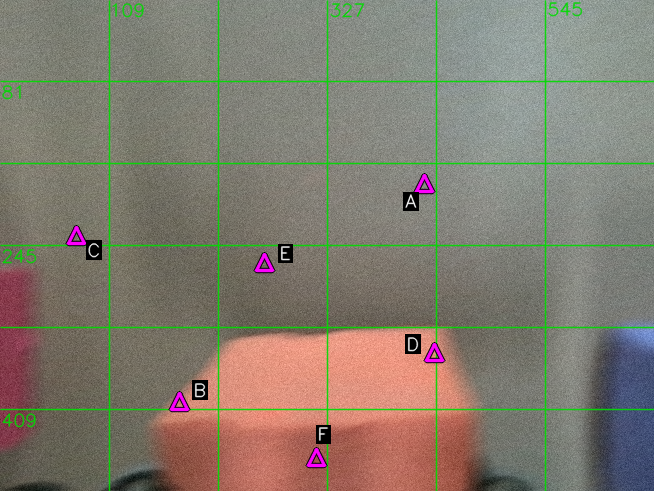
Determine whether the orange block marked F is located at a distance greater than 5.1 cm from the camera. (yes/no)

Yes.

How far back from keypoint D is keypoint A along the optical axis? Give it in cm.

Around 2.8 cm.

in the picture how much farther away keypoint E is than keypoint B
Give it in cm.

Around 6.1 cm.

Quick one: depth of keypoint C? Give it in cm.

Around 19.6 cm.

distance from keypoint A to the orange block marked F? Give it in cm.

Around 9.3 cm.

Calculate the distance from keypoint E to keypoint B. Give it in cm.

Around 6.8 cm.

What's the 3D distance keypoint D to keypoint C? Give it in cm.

Around 12.9 cm.

